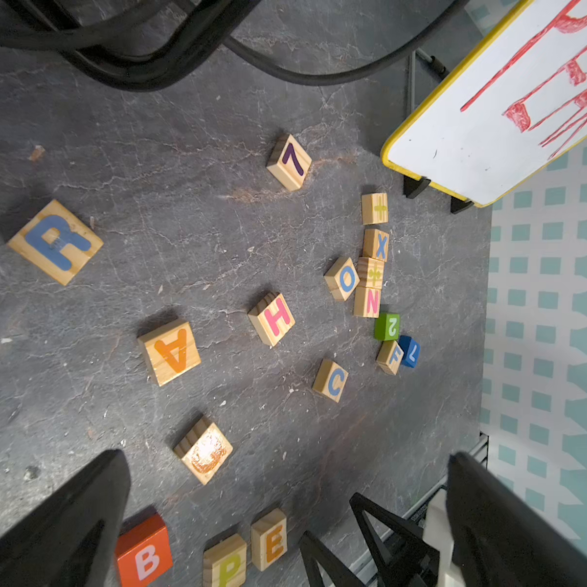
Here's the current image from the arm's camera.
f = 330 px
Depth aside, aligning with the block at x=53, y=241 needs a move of 115 mm to the left and 33 mm up.
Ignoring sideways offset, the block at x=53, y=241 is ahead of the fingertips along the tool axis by 92 mm.
